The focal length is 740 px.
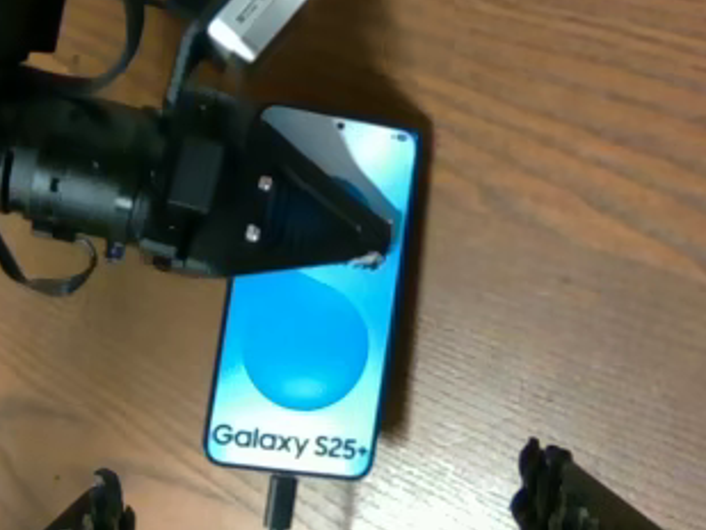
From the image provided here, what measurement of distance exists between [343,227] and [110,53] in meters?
0.206

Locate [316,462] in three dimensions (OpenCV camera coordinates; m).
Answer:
(-0.016, 0.085, 0.321)

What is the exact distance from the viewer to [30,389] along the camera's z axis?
0.439 meters

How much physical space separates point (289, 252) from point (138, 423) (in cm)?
17.0

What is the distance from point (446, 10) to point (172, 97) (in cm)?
13.8

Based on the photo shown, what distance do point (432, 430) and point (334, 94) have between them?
0.167m

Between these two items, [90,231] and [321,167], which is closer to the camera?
[90,231]

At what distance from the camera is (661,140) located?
1.011 ft

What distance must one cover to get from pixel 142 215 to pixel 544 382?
0.182 m

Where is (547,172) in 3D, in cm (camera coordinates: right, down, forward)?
(8.3, -4.0, 32.5)

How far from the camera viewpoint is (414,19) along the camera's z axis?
350 mm

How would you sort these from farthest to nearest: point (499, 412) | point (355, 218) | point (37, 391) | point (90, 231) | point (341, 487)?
point (37, 391), point (341, 487), point (499, 412), point (355, 218), point (90, 231)

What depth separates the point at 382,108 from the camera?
0.355 meters

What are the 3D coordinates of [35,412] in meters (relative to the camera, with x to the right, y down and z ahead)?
(-0.193, 0.089, 0.436)

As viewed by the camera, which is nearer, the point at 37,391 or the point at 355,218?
the point at 355,218

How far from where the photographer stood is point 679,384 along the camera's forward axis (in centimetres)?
30.3

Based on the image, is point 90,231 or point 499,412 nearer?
point 90,231

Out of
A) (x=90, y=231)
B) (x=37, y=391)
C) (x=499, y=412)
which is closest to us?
(x=90, y=231)

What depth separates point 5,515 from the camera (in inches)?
17.50

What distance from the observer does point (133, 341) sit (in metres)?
0.409

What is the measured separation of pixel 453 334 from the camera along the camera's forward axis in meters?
0.339

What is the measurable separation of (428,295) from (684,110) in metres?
0.130

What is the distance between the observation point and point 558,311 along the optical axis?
322 millimetres
